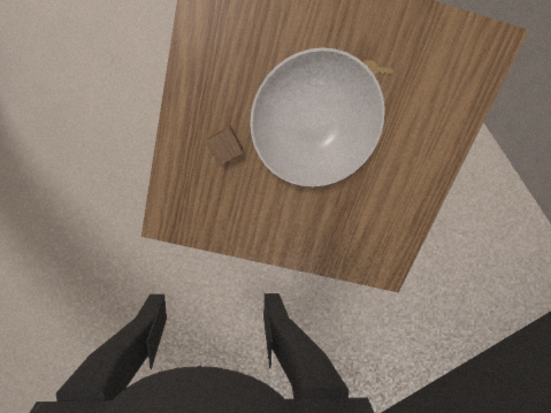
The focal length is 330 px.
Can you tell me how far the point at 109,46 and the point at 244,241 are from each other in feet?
1.025

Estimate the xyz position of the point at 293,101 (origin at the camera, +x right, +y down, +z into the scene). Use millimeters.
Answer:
(21, -134, 436)

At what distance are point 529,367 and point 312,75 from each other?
1.848 feet

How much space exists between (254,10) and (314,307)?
1.442 feet

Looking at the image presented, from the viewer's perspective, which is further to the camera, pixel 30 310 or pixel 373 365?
pixel 373 365

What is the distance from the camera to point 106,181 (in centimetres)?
44.9

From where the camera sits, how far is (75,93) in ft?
1.335

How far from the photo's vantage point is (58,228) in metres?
0.465

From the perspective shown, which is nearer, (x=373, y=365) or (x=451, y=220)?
(x=451, y=220)

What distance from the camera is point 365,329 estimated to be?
58.2cm

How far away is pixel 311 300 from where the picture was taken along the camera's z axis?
0.551 metres

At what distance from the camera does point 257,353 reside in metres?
0.580

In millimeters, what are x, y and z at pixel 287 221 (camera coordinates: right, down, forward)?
(15, 23, 497)

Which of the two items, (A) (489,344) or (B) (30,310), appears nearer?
(B) (30,310)

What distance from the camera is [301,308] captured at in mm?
555

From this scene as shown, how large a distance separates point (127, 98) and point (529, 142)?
1.409 m

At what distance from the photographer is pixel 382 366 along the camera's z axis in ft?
2.017
